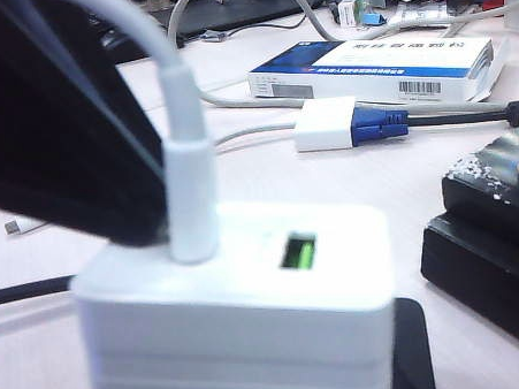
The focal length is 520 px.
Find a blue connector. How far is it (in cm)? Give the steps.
Location: (378, 124)
Opposite edges: (351, 127), (407, 127)
Span in the image = 407 − 351 = 56 px
Actual span ≈ 3.7 cm
Distance from the camera = focal length × actual span ÷ span in the image = 520 × 3.7 ÷ 56 = 34.4 cm
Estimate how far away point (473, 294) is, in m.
0.201
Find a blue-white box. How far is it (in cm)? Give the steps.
Location: (374, 69)
Opposite edges: (247, 76), (500, 70)
Span in the image = √((500 − 247)² + (76 − 70)²) = 253 px
Actual span ≈ 21.1 cm
Distance from the camera = focal length × actual span ÷ span in the image = 520 × 21.1 ÷ 253 = 43.4 cm
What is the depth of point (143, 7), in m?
0.974
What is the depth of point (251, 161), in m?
0.357
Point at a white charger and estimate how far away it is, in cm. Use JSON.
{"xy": [239, 314], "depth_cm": 6.7}
